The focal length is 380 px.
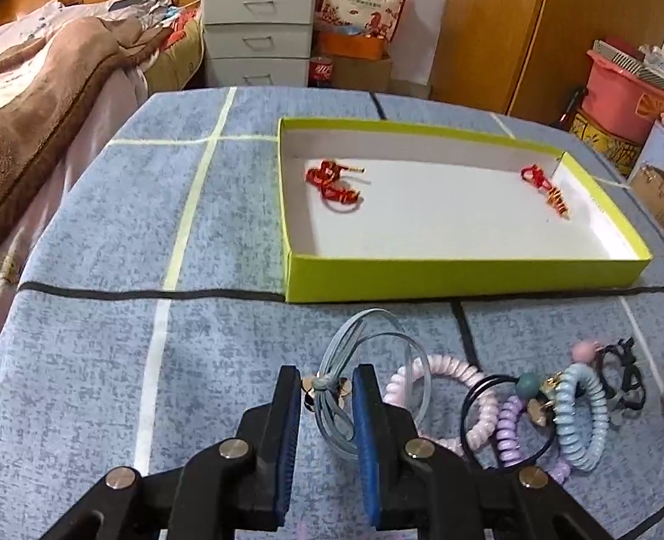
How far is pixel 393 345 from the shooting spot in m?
0.18

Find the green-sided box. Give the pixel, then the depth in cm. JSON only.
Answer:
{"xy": [452, 281], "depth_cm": 19.0}

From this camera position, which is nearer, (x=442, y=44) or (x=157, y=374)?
(x=157, y=374)

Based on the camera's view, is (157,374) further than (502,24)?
No

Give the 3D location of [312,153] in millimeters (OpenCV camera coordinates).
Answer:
(-15, -92, 285)

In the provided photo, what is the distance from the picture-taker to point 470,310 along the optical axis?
0.20 metres

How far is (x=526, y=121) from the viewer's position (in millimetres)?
422

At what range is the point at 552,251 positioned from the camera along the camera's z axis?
24.7 cm

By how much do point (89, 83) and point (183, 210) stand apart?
1.753 ft

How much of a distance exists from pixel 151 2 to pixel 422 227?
1495 millimetres

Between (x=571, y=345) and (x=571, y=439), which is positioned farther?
(x=571, y=345)

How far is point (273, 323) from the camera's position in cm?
17.9

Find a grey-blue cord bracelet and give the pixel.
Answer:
[367, 342]

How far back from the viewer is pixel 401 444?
0.08 metres

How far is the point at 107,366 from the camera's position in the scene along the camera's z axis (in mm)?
148

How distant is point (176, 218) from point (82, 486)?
166 mm

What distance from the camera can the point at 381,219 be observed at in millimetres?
243

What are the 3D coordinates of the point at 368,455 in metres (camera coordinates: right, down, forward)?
(0.009, 0.043, 0.079)

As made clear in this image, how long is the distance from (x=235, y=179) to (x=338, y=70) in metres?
1.43
